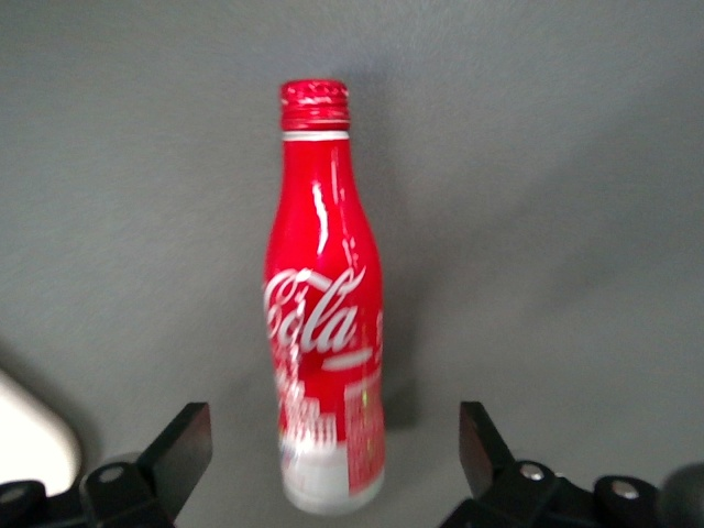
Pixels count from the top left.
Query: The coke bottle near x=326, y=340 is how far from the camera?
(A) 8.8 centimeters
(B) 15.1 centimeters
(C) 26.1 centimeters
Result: B
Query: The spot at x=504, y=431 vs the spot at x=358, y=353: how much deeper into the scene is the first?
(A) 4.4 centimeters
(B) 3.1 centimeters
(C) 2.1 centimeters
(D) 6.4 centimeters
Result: D
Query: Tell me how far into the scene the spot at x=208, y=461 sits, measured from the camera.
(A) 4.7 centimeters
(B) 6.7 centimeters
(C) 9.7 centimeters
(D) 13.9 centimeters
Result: D
